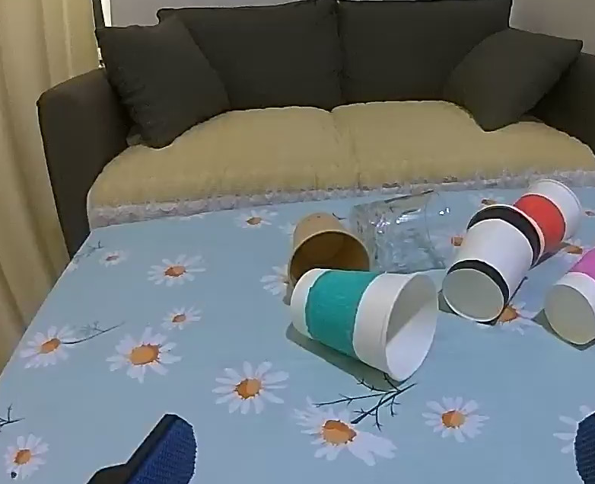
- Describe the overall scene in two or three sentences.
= Several cups lie on their sides on a table covered with a light blue, daisy-patterned cloth. Behind the table is a dark sofa with a pale yellow seat cover and cushions, and a cream curtain hangs at the left. Dark blue gripper tips show at the bottom edge of the view.
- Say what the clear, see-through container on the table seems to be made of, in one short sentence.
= It seems to be made of clear glass or plastic.
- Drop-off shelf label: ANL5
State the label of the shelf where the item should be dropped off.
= Shelf ANL5
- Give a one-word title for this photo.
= Cups
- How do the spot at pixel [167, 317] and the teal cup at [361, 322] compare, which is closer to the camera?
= teal cup at [361, 322]
